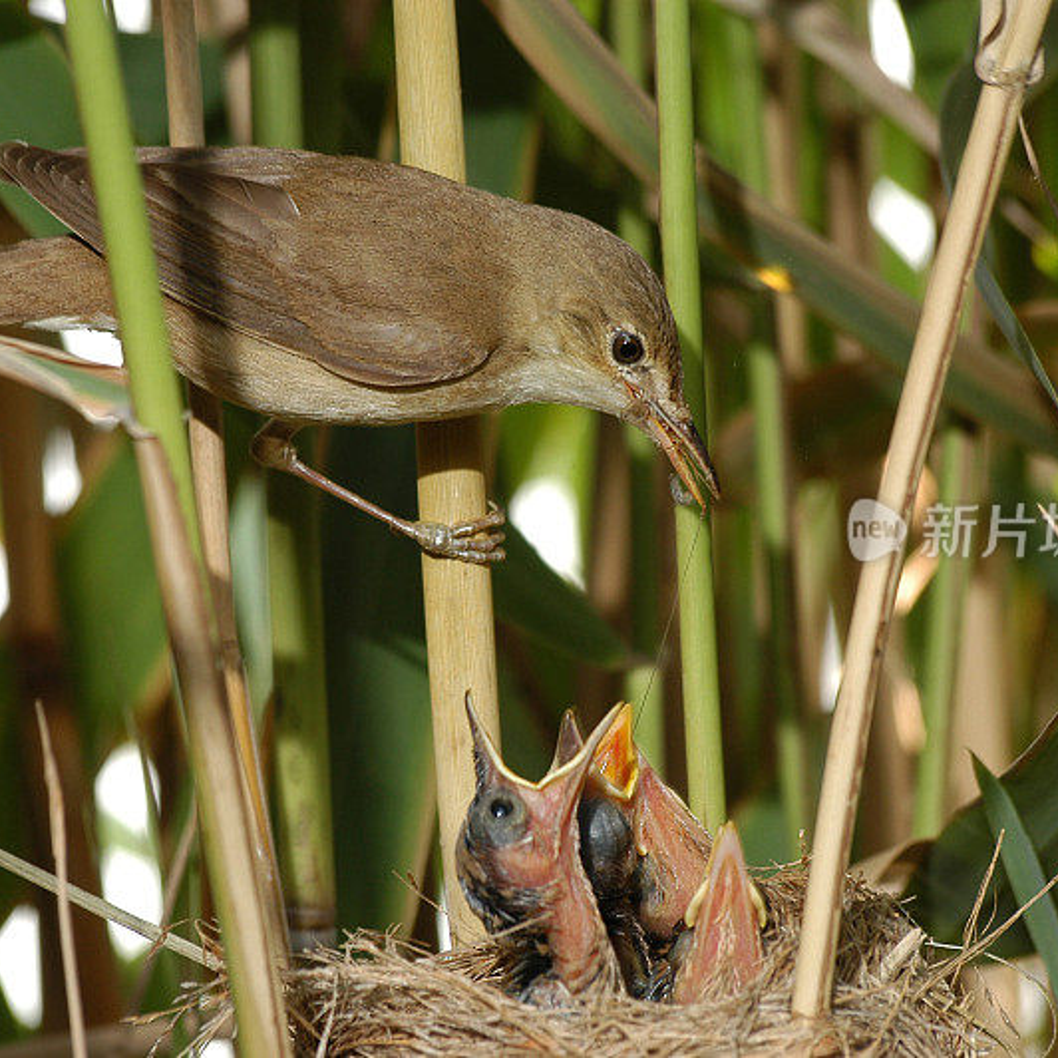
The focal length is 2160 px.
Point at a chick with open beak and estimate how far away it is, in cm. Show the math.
Position in the image: (535, 872)
Opposite edges: (468, 697), (567, 995)
Span in the image = sqrt((567 - 468)**2 + (995 - 697)**2) = 314 px
True span ~ 4.0 cm
Distance = focal length * true span / span in the image = 2160 * 4.0 / 314 = 27.5 cm
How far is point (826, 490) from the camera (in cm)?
36.6
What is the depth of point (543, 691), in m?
0.356
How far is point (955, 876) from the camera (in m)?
0.302
